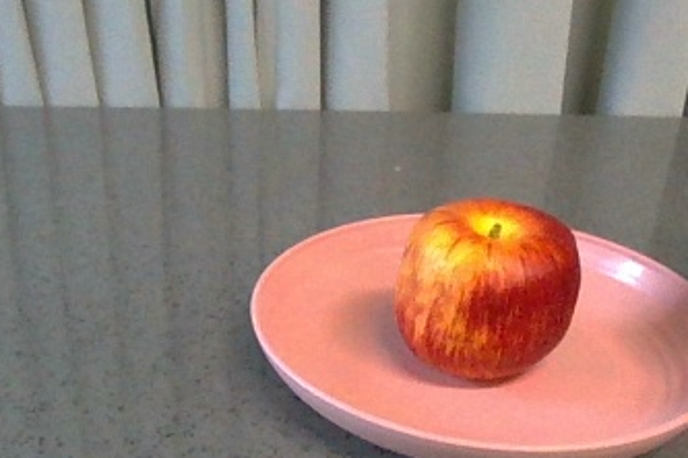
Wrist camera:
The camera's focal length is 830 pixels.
* **plate visible:** Yes.
* **apple (x, y):** (486, 287)
